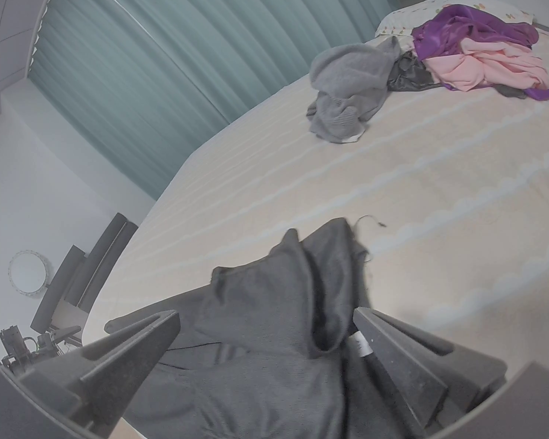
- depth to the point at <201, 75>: 1.3 m.
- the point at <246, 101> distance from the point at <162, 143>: 1.1 m.
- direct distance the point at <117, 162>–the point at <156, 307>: 2.6 m.
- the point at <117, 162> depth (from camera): 2.0 m.
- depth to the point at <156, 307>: 0.3 m.
